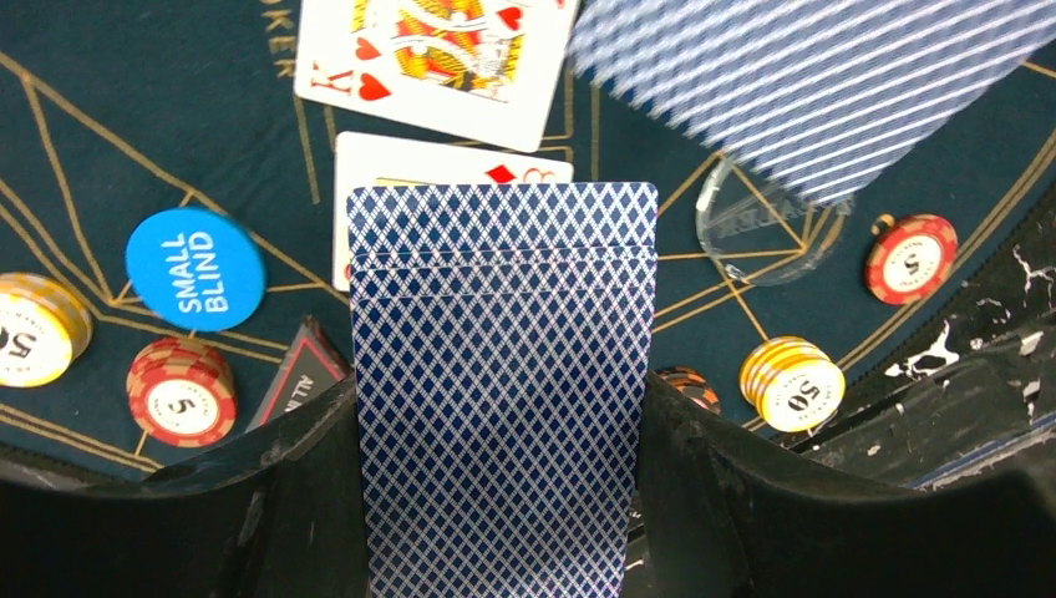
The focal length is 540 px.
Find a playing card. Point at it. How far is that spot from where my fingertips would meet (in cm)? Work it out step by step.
Where the fingertips would meet: at (509, 368), depth ≈ 14.9 cm
Playing card: at (441, 65), depth ≈ 18.8 cm
Ahead = object depth − fingertip depth = 18.8 − 14.9 = 3.9 cm
Right of the fingertips ≈ -2.5 cm
Down from the fingertips ≈ -10.1 cm
Distance = √(ahead² + right² + down²) = √(3.9² + (-2.5)² + (-10.1)²) = 11.1 cm
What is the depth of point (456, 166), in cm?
20.4
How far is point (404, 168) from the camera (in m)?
0.20
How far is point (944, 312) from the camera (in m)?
0.26
